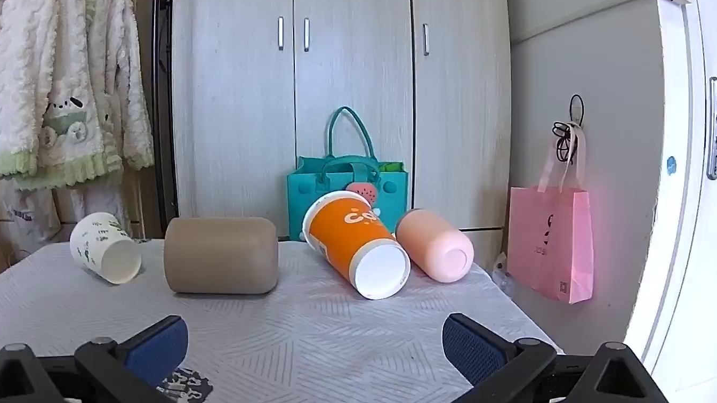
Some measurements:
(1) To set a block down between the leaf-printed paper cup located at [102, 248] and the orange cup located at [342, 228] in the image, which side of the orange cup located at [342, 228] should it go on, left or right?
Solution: Left
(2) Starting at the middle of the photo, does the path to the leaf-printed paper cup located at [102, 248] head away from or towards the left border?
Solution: Towards
